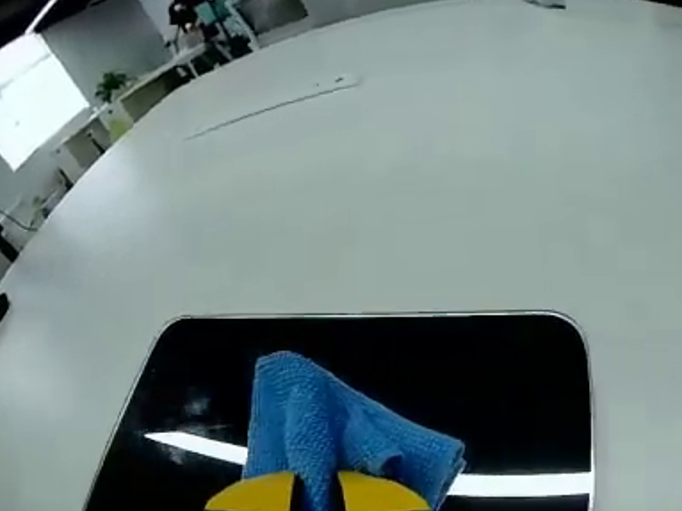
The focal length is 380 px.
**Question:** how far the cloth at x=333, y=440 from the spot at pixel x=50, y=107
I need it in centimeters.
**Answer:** ~572.5 centimeters.

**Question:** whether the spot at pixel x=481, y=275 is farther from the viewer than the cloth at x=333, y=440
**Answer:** Yep.

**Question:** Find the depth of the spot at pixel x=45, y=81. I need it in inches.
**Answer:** ~140.4 inches.

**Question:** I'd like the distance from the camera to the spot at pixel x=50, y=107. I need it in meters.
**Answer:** ~3.697 meters.

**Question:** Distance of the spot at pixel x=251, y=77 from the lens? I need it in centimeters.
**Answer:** ~70.3 centimeters.

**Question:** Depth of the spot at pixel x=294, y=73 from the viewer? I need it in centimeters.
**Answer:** ~58.5 centimeters.

